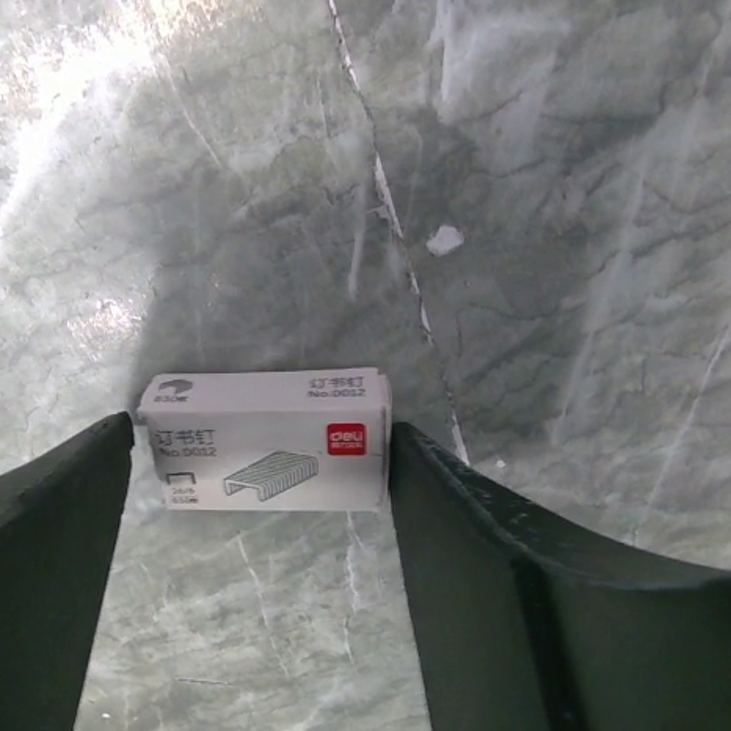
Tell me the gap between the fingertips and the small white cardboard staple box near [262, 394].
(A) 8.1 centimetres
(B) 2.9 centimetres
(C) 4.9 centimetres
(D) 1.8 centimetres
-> (D)
